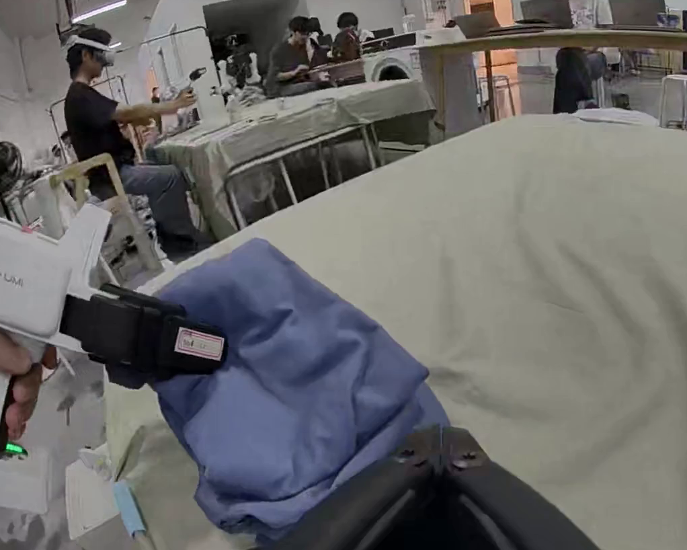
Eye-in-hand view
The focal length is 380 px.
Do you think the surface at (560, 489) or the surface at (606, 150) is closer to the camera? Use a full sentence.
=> The nearer to the camera, of the surface at (560, 489) and the surface at (606, 150), is the surface at (560, 489).
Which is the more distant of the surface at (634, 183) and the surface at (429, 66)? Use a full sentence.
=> From the camera's viewpoint, the farther of the surface at (634, 183) and the surface at (429, 66) is the surface at (429, 66).
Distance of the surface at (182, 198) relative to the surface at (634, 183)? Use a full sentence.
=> In the real scene, the surface at (634, 183) and the surface at (182, 198) are separated by 192.7 centimetres, point to point.
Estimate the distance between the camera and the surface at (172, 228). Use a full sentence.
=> Seen from the camera, the surface at (172, 228) lies at a depth of 194.7 centimetres.
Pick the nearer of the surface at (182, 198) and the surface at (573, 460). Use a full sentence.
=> The surface at (182, 198) and the surface at (573, 460) differ in depth, and the closer of them is the surface at (573, 460).
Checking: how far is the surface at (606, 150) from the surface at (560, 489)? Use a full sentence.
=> Between the surface at (606, 150) and the surface at (560, 489), the distance is 69.7 centimetres.
